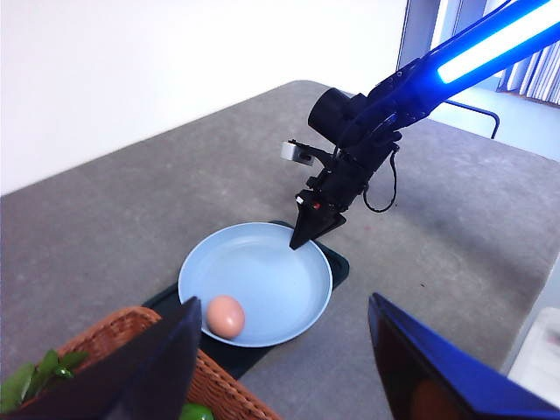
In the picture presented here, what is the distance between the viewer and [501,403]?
2.73 inches

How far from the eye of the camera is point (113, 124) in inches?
32.16

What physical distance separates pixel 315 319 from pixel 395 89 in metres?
0.30

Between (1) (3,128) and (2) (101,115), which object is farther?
(2) (101,115)

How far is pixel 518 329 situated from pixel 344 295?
0.743 ft

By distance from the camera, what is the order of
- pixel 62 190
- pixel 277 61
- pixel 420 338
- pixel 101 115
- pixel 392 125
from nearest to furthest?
pixel 420 338
pixel 392 125
pixel 62 190
pixel 101 115
pixel 277 61

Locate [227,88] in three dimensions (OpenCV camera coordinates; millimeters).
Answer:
(-163, -306, 1010)

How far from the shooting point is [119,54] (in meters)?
0.76

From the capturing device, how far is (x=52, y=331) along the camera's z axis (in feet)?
1.62

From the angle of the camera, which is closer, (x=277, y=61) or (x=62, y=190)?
(x=62, y=190)

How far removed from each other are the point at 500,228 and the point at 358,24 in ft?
3.03

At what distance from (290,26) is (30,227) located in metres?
0.80

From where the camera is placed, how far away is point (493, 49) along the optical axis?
0.40m

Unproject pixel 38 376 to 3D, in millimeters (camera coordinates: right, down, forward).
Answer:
(-236, 156, 372)

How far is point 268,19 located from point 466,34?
27.89 inches

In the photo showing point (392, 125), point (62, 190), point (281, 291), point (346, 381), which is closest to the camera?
point (346, 381)

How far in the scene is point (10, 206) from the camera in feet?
2.26

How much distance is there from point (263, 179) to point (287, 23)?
1.738 feet

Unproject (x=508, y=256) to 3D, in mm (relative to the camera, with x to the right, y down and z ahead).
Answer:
(341, 74, 627)

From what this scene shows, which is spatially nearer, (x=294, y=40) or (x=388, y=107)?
(x=388, y=107)

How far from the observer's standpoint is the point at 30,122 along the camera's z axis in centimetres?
69.6

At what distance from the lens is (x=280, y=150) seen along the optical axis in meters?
0.87

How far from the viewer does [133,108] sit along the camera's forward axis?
0.83m
